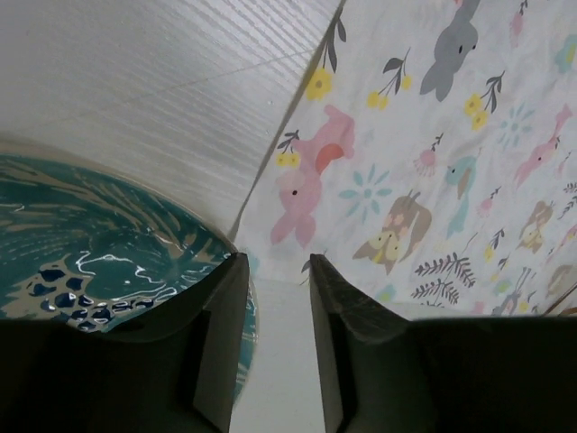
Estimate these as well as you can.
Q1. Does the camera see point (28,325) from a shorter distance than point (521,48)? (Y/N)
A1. Y.

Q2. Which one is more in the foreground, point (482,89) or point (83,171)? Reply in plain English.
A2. That's point (83,171).

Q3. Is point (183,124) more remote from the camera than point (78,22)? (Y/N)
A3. Y.

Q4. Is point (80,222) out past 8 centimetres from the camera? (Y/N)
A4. Y.

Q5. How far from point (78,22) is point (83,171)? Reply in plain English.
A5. Roughly 4.9 centimetres in a straight line.

